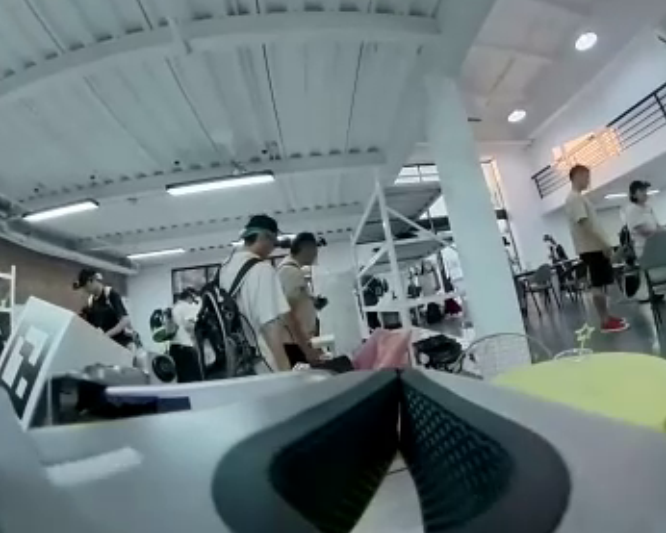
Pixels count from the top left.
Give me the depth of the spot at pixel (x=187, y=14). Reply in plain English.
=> The camera is separated from the spot at pixel (x=187, y=14) by 1.39 meters.
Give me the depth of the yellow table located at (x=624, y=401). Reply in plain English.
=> The camera is separated from the yellow table located at (x=624, y=401) by 0.46 meters.
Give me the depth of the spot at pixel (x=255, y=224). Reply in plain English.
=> The camera is separated from the spot at pixel (x=255, y=224) by 1.64 meters.
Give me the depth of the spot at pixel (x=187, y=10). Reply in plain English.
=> The camera is separated from the spot at pixel (x=187, y=10) by 1.37 meters.
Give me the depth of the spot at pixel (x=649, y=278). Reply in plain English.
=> The camera is separated from the spot at pixel (x=649, y=278) by 1.51 meters.
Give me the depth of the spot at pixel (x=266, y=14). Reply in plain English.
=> The camera is separated from the spot at pixel (x=266, y=14) by 1.46 meters.
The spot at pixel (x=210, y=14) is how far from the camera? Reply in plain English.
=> The spot at pixel (x=210, y=14) appears at a camera distance of 1.43 meters.
